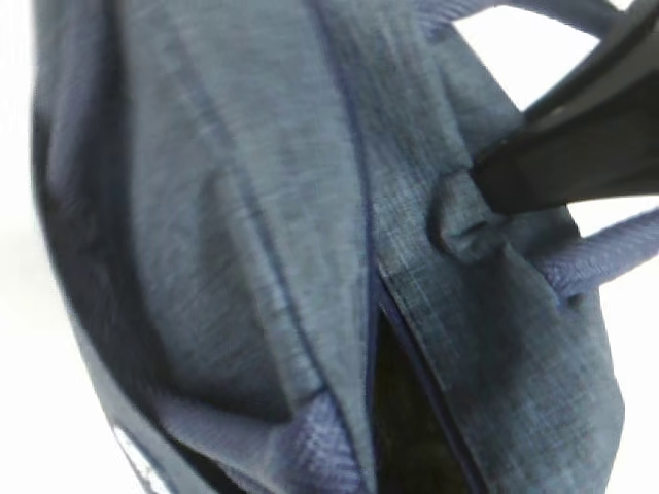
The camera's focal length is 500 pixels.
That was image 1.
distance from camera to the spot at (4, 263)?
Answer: 28.0 centimetres
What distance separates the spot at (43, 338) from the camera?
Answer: 27.9 centimetres
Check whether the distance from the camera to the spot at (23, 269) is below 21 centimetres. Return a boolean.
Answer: False
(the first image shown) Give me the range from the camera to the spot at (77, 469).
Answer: 27.0 centimetres
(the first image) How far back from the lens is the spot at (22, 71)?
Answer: 30.1 centimetres
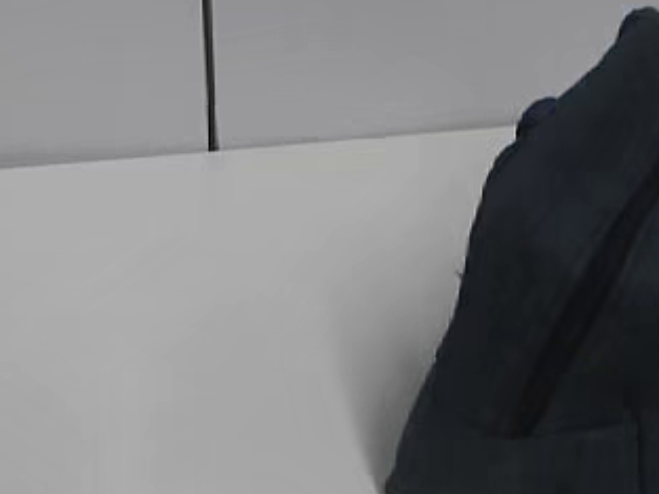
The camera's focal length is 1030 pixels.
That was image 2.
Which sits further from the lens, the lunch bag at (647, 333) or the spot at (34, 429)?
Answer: The spot at (34, 429)
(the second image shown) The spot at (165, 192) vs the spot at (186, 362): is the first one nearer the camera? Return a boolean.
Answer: False
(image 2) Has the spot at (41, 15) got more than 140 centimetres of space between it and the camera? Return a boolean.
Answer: False
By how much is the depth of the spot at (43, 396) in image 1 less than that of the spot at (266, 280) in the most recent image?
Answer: 28.2 centimetres
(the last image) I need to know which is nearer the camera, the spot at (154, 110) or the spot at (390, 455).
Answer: The spot at (390, 455)
